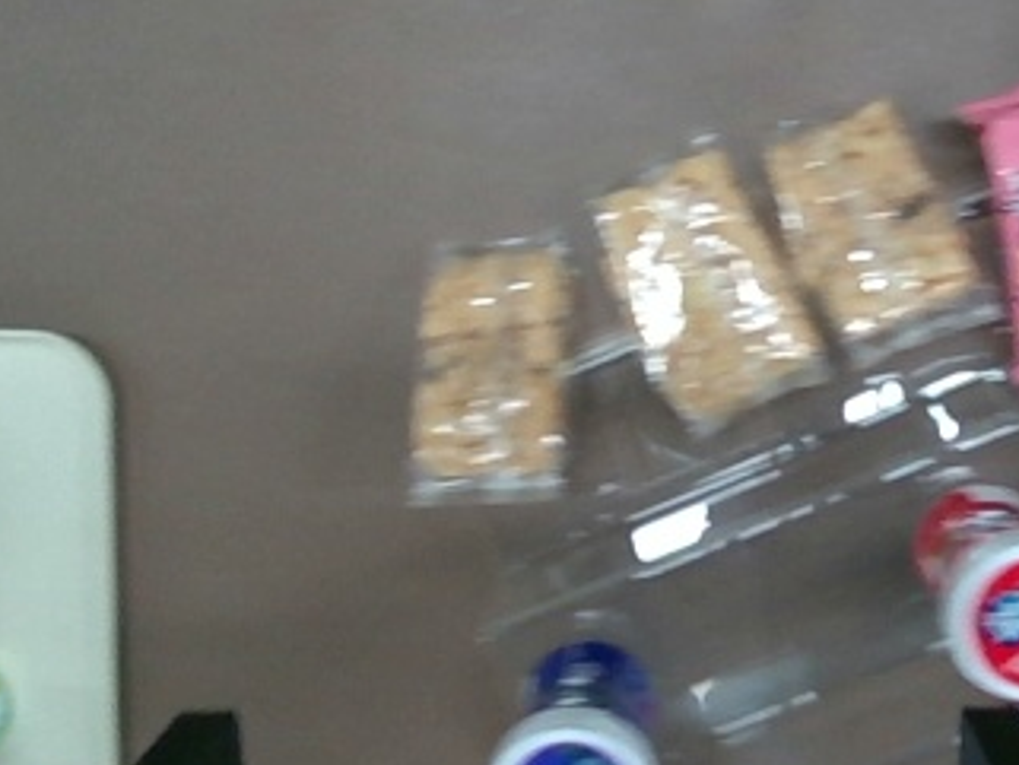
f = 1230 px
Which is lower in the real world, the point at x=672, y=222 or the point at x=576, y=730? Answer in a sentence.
The one that's lower is the point at x=672, y=222.
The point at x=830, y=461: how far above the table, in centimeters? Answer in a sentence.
Relative to the table, the height of the point at x=830, y=461 is 0.0 centimeters.
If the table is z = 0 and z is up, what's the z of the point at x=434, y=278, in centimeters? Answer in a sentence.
Relative to the table, the height of the point at x=434, y=278 is 2.2 centimeters.
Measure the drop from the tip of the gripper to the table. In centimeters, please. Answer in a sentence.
The tool tip's height over the table is 40.7 centimeters.
